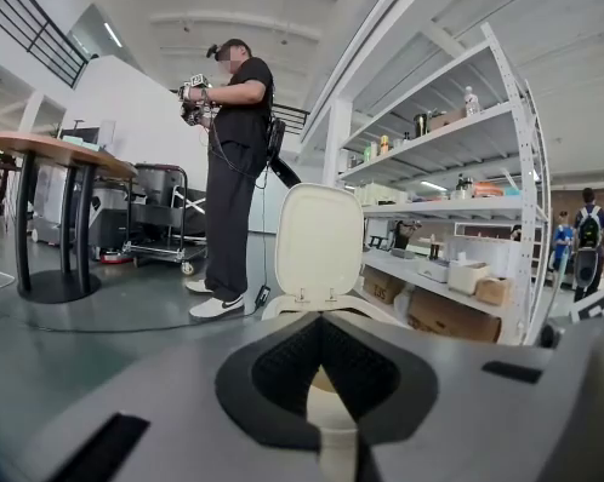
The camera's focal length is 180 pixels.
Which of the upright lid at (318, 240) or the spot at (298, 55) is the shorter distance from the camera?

the upright lid at (318, 240)

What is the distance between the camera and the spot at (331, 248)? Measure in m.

about 0.375 m

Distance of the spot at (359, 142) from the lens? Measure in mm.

about 1734 mm

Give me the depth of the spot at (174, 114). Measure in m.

about 2.444 m

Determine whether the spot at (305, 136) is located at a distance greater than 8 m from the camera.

no

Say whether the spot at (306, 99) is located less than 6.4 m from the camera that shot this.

yes

